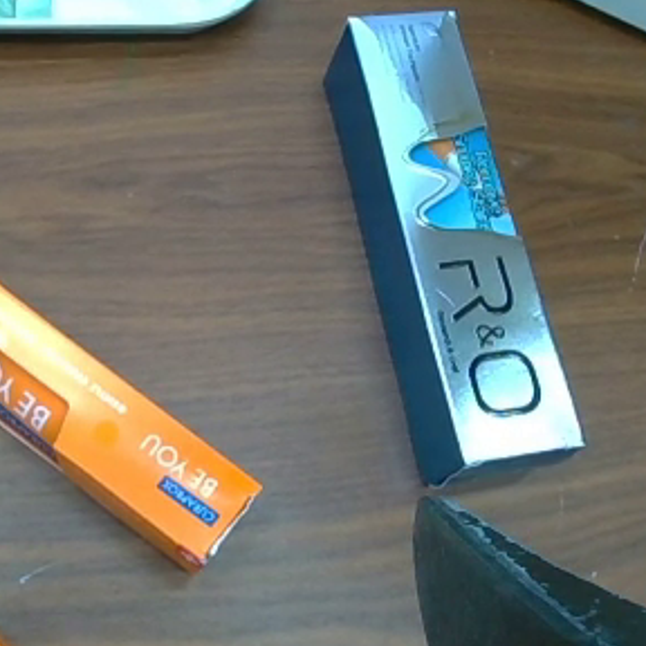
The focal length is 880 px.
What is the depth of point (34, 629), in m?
0.30
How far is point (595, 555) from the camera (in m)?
0.34
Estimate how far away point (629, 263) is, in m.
0.38
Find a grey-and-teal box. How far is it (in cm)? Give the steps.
Location: (456, 285)
Endpoints: (368, 259), (512, 223)
Apparent size = √((512 - 368)² + (259 - 223)²) = 148 px
Actual size ≈ 5.6 cm
Distance from the camera = focal length · actual size / apparent size = 880 · 5.6 / 148 = 33.3 cm
